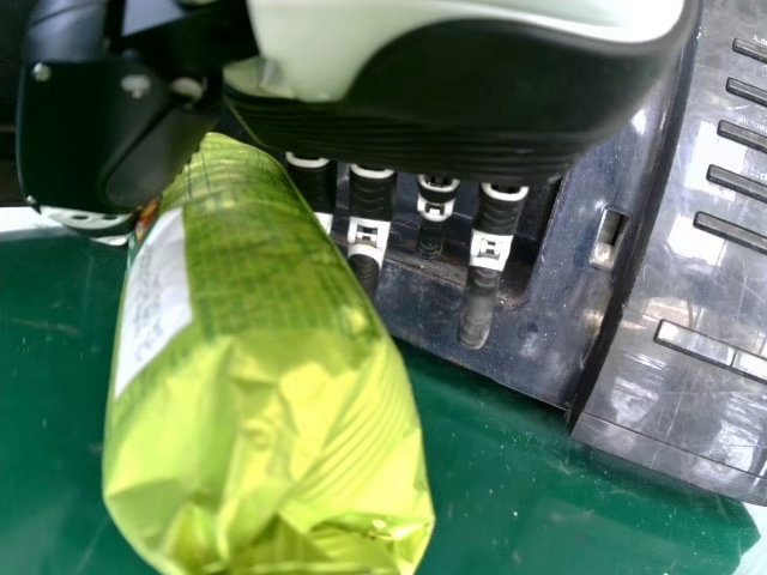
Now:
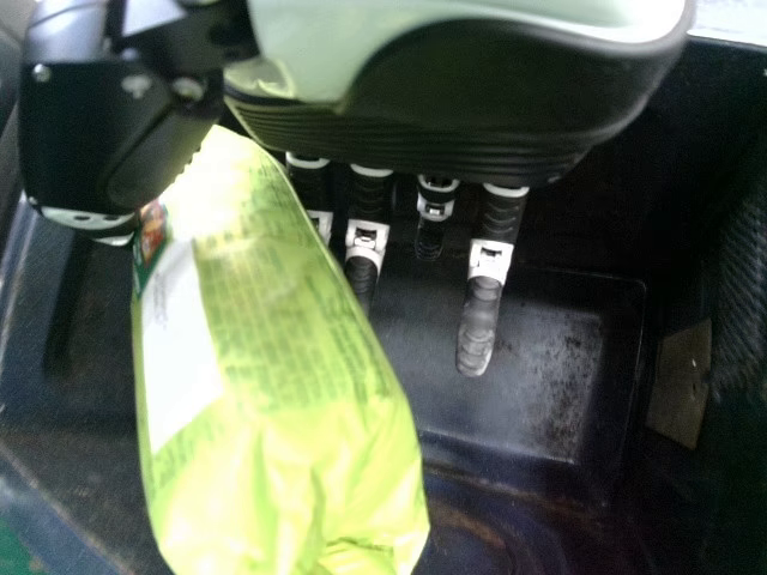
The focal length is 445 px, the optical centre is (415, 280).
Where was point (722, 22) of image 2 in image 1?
out of view
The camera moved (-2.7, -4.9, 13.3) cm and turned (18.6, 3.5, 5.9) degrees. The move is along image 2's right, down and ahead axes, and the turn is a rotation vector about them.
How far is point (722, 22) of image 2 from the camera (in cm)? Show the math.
Same point in image 1: out of view, so can't triangulate
Depth by eye ≈ 9.0 cm
